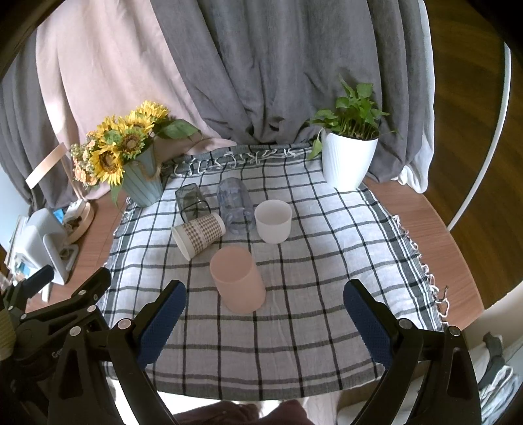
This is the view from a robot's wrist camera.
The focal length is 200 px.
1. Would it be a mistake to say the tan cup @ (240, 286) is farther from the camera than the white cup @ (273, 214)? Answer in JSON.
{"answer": "yes"}
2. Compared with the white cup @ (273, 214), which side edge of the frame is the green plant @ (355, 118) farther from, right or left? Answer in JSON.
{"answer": "left"}
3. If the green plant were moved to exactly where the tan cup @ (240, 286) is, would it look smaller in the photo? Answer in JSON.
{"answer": "no"}
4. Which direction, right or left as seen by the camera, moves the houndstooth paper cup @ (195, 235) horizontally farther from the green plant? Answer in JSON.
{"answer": "left"}
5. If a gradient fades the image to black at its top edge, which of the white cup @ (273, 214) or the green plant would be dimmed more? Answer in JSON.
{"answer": "the green plant"}
